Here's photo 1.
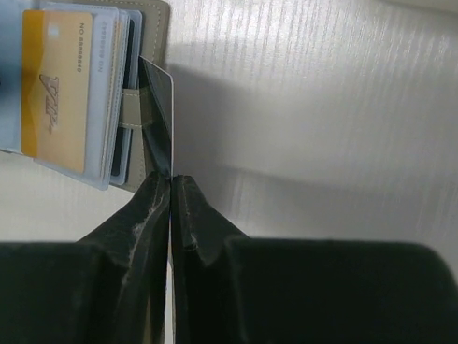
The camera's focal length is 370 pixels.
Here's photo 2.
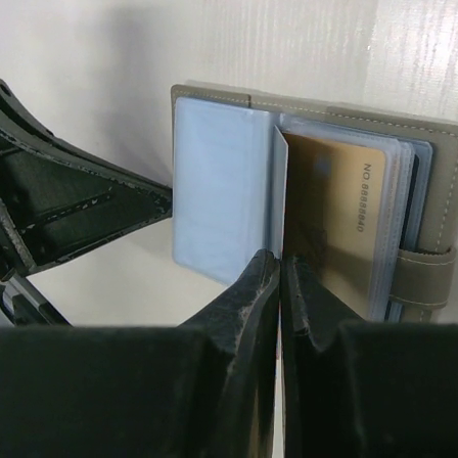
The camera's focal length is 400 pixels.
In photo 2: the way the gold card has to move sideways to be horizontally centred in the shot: left.
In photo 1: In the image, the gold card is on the left.
